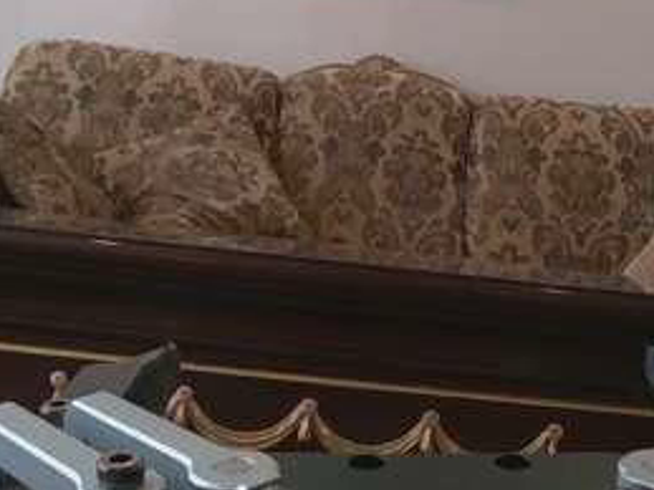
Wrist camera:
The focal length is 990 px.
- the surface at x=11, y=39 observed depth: 299 centimeters
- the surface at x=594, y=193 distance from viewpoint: 261 centimeters
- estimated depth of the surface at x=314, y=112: 269 centimeters
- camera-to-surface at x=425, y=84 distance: 273 centimeters
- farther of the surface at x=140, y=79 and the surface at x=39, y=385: the surface at x=140, y=79
